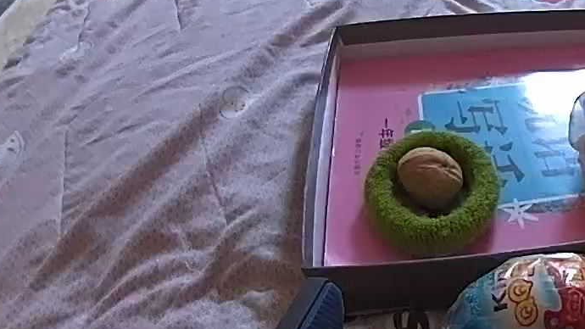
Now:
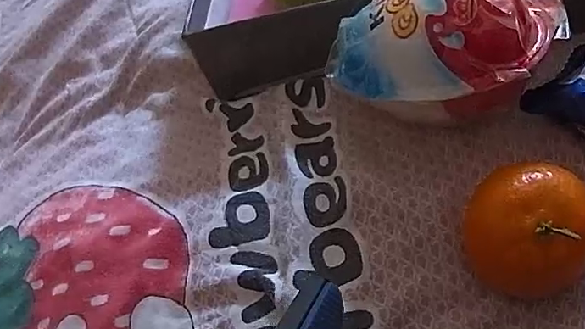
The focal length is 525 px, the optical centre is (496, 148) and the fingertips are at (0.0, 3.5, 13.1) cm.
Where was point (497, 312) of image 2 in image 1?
out of view
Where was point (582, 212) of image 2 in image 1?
out of view
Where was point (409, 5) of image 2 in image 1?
[530, 298]
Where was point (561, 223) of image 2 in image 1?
out of view
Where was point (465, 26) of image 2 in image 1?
[576, 322]
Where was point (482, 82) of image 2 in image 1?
out of view
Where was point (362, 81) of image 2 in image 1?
out of view
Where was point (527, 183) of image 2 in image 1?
out of view
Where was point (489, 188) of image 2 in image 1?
out of view
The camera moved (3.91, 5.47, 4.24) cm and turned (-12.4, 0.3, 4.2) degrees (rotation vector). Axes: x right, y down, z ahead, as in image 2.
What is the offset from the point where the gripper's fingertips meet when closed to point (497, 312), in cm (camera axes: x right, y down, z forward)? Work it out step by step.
In image 1: out of view, so can't triangulate
Estimated depth ≈ 14.9 cm
Right of the camera = (x - centre x) * depth / focal length = (497 - 496) * 14.9 / 525 = 0.0 cm
Down from the camera = (y - centre y) * depth / focal length = (312 - 148) * 14.9 / 525 = 4.7 cm
Offset = (right, down, depth) - fingertips = (0.0, 4.7, 14.9) - (0.0, 3.5, 13.1) = (0.0, 1.2, 1.8) cm
If I closed now, would that point be between the fingertips? maybe
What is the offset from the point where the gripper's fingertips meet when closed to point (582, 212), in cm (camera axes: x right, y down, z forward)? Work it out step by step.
In image 1: out of view, so can't triangulate
Estimated depth ≈ 14.2 cm
Right of the camera = (x - centre x) * depth / focal length = (582 - 496) * 14.2 / 525 = 2.3 cm
Down from the camera = (y - centre y) * depth / focal length = (212 - 148) * 14.2 / 525 = 1.7 cm
Offset = (right, down, depth) - fingertips = (2.3, 1.7, 14.2) - (0.0, 3.5, 13.1) = (2.3, -1.8, 1.1) cm
If I closed now, would that point be between the fingertips? no
